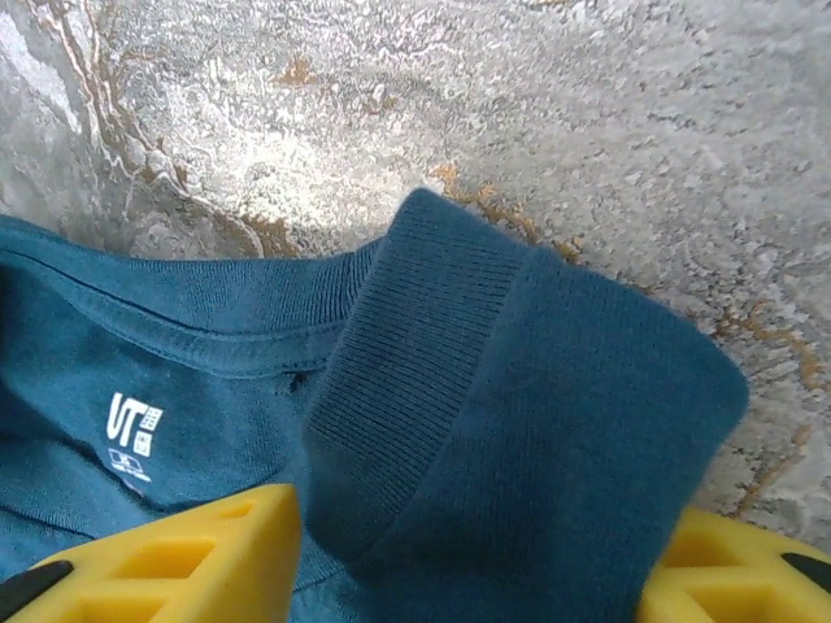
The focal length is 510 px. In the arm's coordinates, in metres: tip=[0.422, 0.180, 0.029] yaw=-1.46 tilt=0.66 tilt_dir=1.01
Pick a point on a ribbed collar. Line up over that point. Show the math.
Ribbed collar: at (403, 351)
Where the gripper would land: (422, 503)
Gap right in the image ~ 0.002 m
Gap up in the image ~ 0.029 m
Image right, in the arm's axes = (cos(yaw), sin(yaw)) = (cos(-1.46), sin(-1.46)) = (0.111, -0.994)
Image up, in the arm's axes = (-sin(yaw), cos(yaw)) = (0.994, 0.111)
Move = gap right * image right + gap up * image up = 0.002 * (0.111, -0.994) + 0.029 * (0.994, 0.111) = (0.029, 0.001) m
Goal = tip + move = (0.422, 0.180) + (0.029, 0.001) = (0.451, 0.181) m
Length of the move = sqrt(0.029**2 + 0.001**2) = 0.029 m
Already lined up (within 0.02 m)? 0.029 >= 0.02, so no
